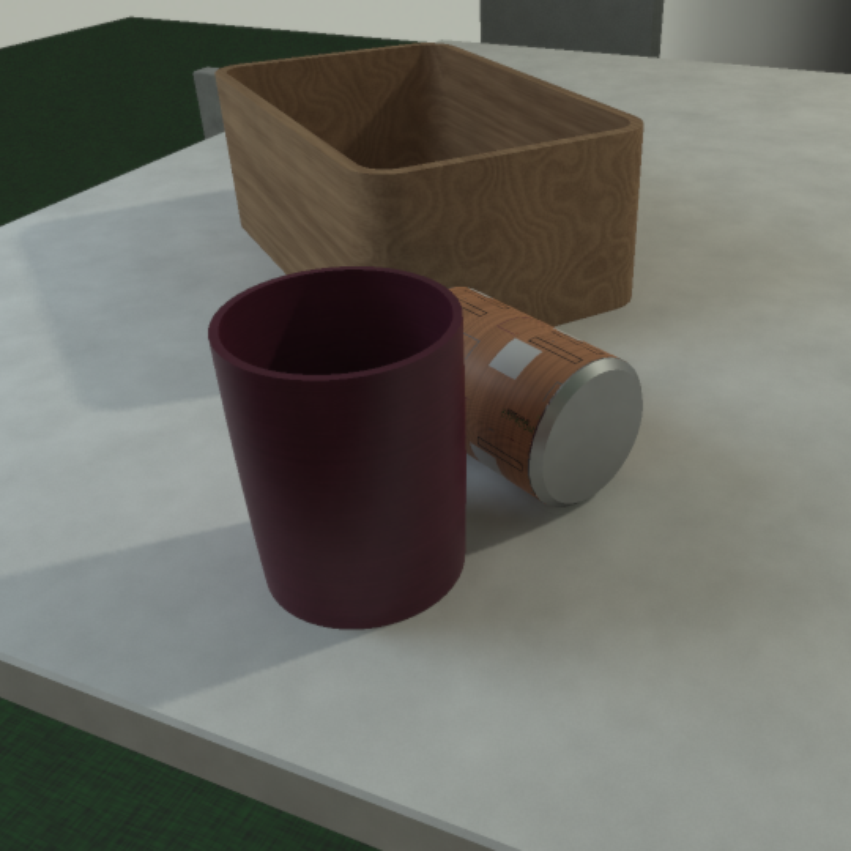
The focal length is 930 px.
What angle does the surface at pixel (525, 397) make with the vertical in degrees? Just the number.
43

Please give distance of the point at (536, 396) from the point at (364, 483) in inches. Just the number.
4

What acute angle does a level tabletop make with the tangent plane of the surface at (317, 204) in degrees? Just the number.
90

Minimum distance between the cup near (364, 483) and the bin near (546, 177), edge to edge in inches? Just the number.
5

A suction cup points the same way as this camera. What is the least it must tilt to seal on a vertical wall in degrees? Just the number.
33

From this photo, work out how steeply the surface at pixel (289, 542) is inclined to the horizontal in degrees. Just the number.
88

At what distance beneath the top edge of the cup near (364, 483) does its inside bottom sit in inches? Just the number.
4

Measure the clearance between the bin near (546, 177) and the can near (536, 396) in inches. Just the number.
2

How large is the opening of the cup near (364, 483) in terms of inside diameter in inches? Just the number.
3

